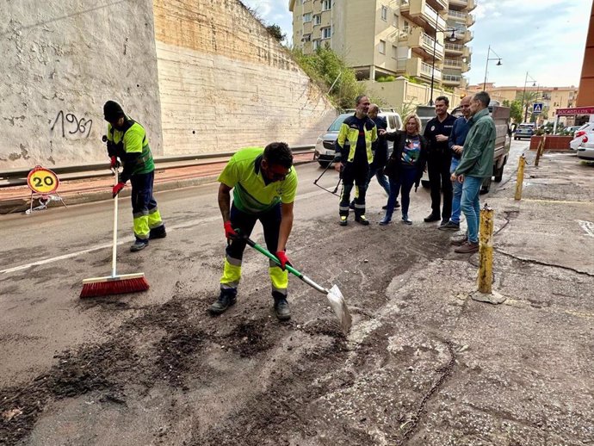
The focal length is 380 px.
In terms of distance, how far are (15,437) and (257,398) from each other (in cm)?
130

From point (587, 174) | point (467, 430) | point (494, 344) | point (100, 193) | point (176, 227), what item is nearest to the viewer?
point (467, 430)

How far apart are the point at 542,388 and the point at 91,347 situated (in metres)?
3.12

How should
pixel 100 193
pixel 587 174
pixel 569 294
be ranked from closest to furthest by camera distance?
pixel 569 294 < pixel 100 193 < pixel 587 174

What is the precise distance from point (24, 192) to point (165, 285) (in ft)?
20.2

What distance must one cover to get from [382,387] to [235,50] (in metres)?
15.6

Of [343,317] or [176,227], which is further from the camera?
[176,227]

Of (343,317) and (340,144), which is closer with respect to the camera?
(343,317)

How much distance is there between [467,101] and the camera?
5.62m

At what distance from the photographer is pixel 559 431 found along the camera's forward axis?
2062mm

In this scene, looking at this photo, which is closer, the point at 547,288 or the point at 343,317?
the point at 343,317

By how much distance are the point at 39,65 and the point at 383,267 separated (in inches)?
402

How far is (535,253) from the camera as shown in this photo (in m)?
4.88

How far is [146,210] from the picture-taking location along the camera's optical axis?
5047 millimetres

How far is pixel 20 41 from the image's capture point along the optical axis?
915 cm

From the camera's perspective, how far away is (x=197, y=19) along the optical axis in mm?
13852

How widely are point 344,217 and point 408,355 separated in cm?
359

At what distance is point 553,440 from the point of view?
201cm

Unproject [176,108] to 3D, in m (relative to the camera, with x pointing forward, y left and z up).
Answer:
(13.46, 4.31, 4.07)

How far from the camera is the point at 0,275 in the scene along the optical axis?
4102mm

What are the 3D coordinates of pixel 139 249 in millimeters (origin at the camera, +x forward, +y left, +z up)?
(4906, 2041, -341)

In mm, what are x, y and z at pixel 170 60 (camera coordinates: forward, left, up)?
(13102, 4376, 5630)

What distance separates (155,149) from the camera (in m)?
12.9
